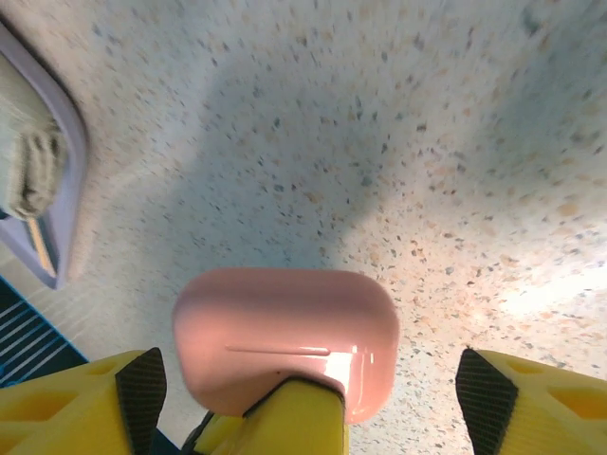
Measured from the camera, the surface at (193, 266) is 9.1 inches away.
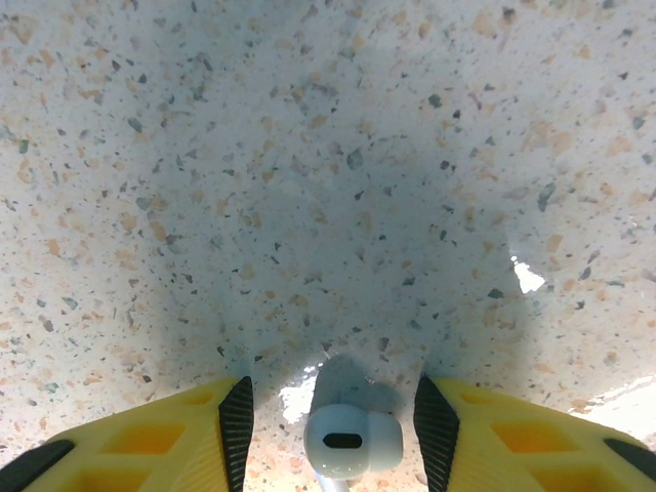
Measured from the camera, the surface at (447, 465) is 2.9 inches away.
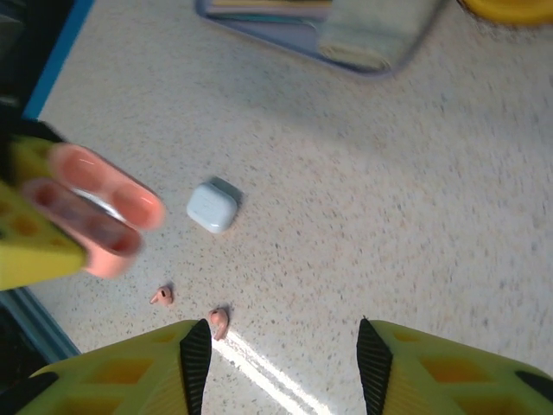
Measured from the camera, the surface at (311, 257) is 12.9 inches away.
